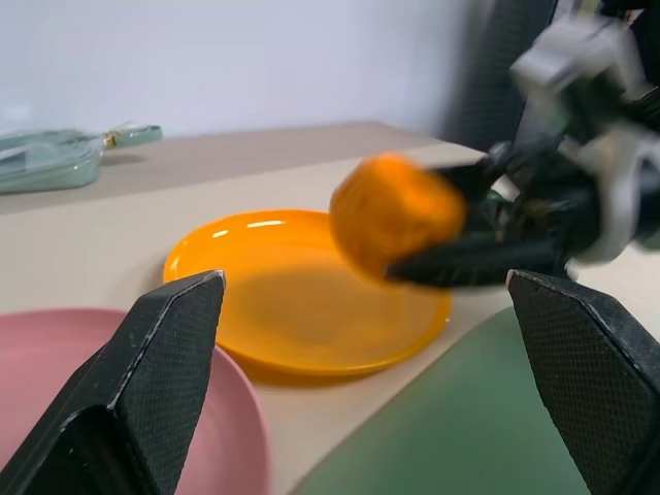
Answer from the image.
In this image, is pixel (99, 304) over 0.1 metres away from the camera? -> Yep.
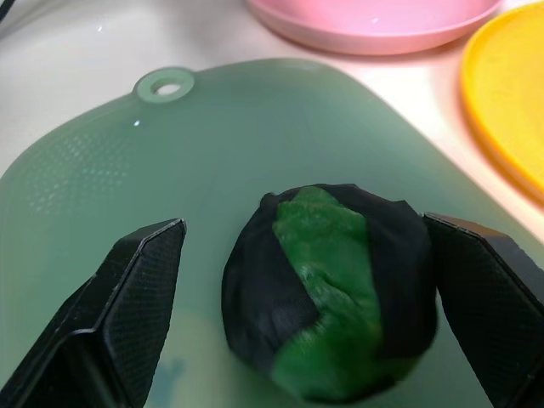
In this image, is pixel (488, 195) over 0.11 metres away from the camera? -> Yep.
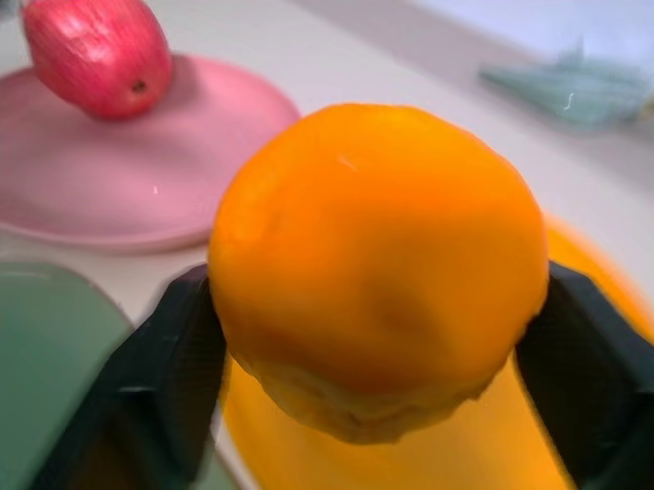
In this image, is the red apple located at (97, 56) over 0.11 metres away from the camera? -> Yep.
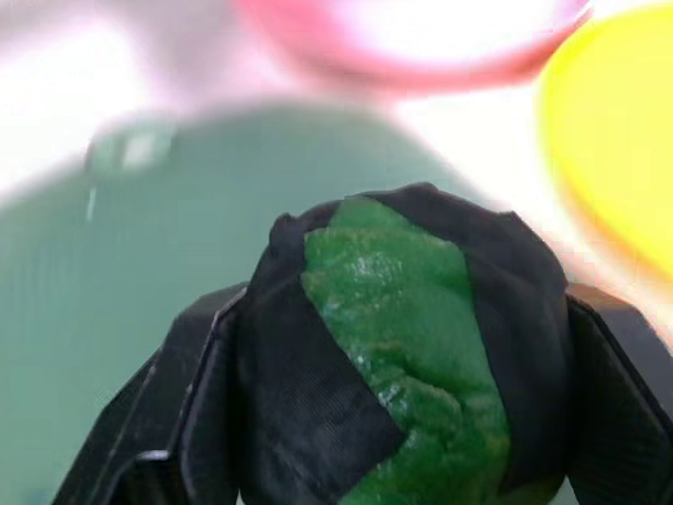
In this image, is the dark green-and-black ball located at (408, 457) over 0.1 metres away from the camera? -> Nope.
